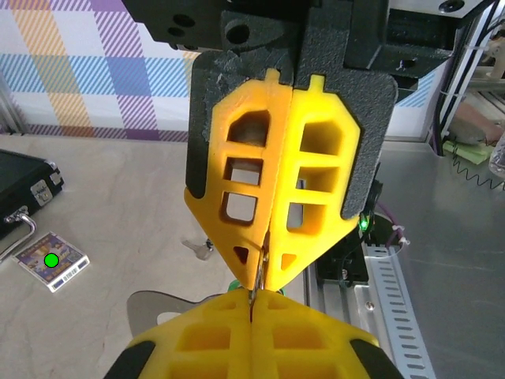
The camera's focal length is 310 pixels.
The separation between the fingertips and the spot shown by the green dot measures 44 cm.
